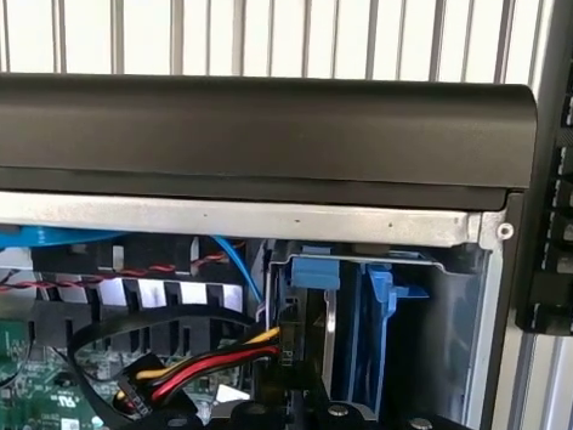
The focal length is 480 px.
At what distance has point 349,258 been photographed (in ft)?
0.536

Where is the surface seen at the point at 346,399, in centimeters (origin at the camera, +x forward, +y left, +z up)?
(21.0, -2.7, -8.2)

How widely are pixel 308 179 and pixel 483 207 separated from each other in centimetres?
5.2

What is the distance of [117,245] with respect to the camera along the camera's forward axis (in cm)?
21.6

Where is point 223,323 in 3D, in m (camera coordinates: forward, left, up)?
(0.237, 0.032, -0.055)

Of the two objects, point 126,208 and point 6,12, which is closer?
point 126,208

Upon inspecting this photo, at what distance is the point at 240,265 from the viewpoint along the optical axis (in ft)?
0.687

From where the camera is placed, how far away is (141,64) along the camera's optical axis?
314 millimetres

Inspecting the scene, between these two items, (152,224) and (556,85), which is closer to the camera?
(152,224)

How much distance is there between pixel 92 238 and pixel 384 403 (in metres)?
0.143

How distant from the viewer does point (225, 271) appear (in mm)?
219

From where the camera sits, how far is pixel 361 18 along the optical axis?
311 mm

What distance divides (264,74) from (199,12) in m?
0.057

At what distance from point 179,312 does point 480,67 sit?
238 mm

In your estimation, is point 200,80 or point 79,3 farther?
point 79,3

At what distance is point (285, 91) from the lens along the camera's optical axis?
0.481 feet

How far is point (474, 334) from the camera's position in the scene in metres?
0.160

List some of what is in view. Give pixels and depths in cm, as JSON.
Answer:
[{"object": "disk", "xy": [323, 327], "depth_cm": 17.3}]
